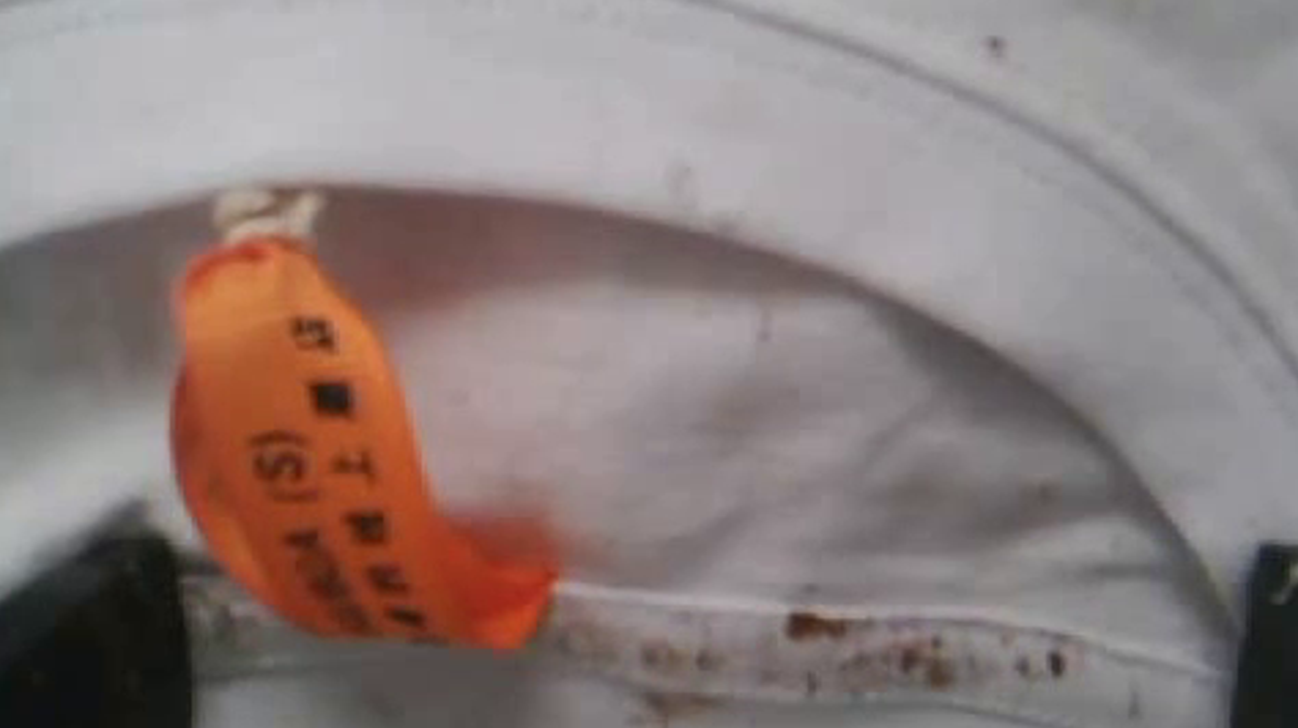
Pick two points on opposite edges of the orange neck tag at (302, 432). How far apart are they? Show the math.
Actual size ≈ 3.5 cm
Edge pixels: (186, 267), (450, 644)
Size in pixels = √((450 − 186)² + (644 − 267)²) = 460 px
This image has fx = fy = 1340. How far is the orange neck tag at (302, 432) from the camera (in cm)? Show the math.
Depth = focal length × actual size / size in pixels = 1340 × 3.5 / 460 = 10.2 cm
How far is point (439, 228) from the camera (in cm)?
10.9
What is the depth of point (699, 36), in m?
0.108
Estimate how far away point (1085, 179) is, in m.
0.110
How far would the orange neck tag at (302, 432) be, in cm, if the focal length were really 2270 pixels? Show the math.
Depth = focal length × actual size / size in pixels = 2270 × 3.5 / 460 = 17.3 cm
